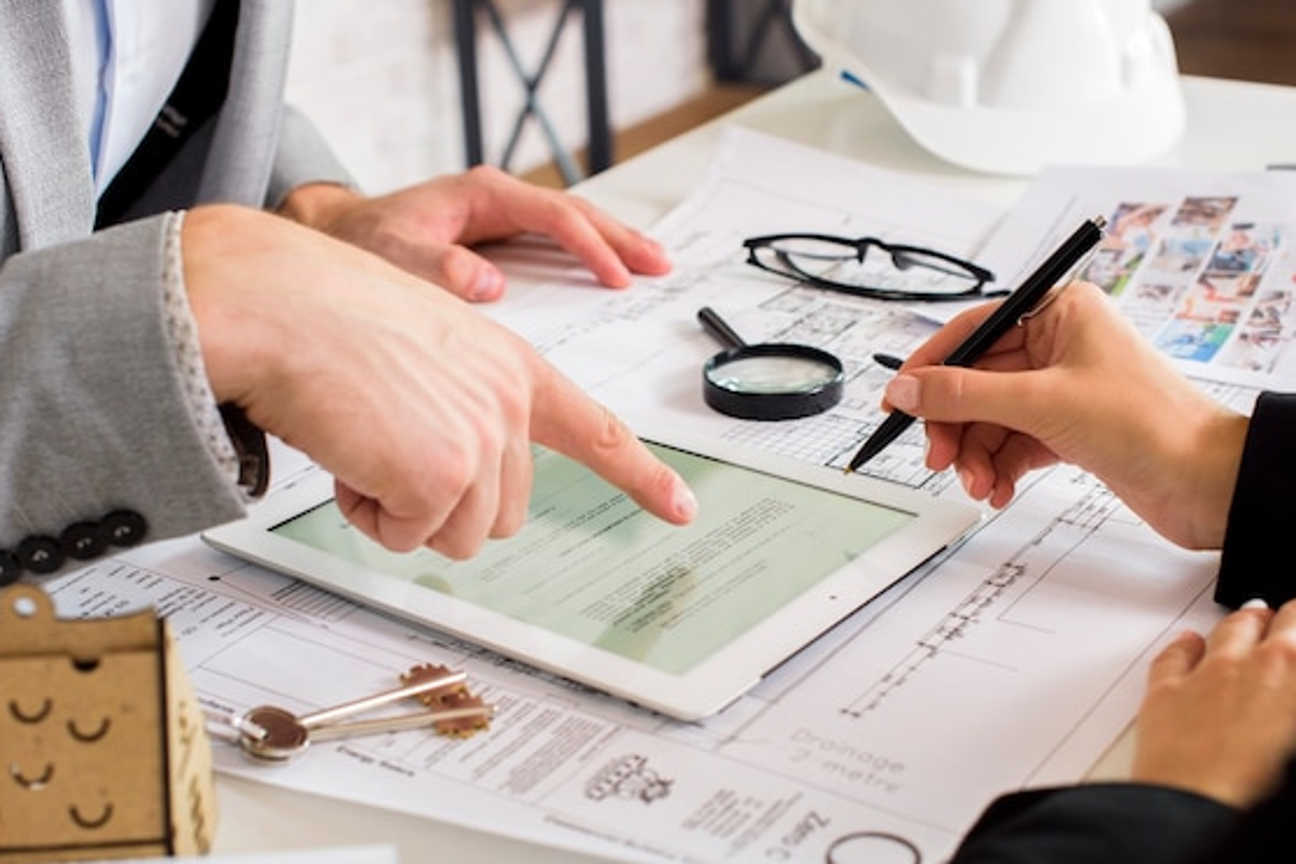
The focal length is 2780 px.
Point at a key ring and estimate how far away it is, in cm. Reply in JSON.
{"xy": [334, 720], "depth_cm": 89.5}
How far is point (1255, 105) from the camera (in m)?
1.532
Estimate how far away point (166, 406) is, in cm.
90.3
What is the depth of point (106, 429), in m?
0.907
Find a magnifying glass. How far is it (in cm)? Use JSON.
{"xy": [768, 376], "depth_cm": 114.3}
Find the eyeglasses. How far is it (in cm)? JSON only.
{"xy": [870, 268], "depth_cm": 128.3}
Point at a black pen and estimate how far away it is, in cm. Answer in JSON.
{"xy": [996, 327], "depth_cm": 105.9}
